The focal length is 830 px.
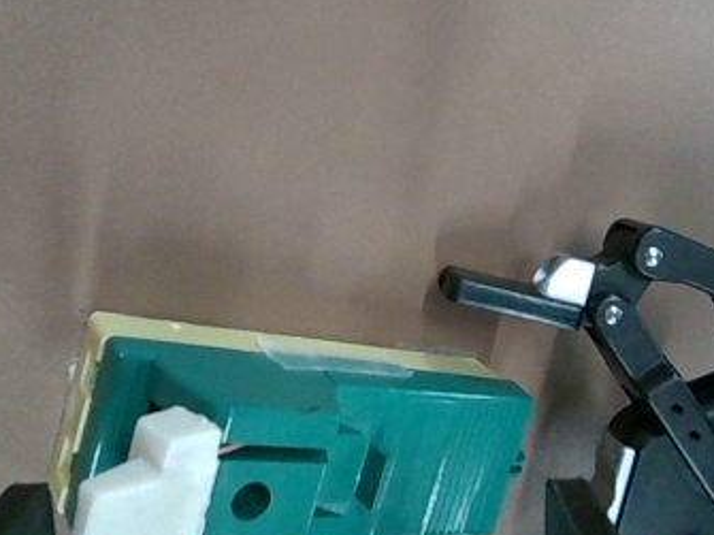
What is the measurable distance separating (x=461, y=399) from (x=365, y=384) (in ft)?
0.099

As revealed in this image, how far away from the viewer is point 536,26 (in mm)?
237

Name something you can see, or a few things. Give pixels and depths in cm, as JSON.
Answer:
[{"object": "white lever", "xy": [139, 514], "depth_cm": 16.0}]

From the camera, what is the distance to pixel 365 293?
234mm

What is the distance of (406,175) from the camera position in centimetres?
23.0

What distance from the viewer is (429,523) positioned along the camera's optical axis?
0.226m

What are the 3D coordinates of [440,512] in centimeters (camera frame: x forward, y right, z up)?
(22.7, 2.2, -6.5)

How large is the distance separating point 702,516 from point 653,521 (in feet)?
0.046

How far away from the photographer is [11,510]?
14.0cm

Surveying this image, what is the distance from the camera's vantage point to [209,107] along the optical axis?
0.197 meters

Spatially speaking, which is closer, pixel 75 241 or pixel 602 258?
pixel 75 241

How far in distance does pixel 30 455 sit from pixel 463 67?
151mm

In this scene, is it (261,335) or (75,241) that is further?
(261,335)

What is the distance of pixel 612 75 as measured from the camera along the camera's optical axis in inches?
10.10

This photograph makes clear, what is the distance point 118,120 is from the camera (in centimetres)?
18.8

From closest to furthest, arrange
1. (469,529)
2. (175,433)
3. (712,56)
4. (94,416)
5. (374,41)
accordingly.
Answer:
(175,433)
(94,416)
(374,41)
(469,529)
(712,56)

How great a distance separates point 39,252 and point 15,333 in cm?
2.0

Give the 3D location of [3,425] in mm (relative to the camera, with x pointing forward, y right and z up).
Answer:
(195, -82, -36)
